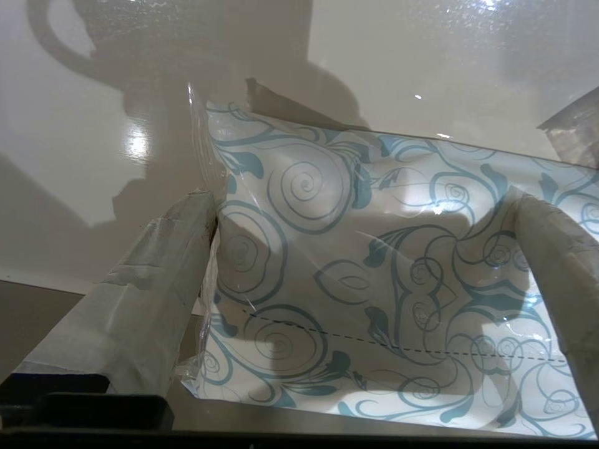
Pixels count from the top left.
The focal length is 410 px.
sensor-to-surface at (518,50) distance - 148 mm
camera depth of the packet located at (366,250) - 154 mm
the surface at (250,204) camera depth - 154 mm
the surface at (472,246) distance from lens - 152 mm
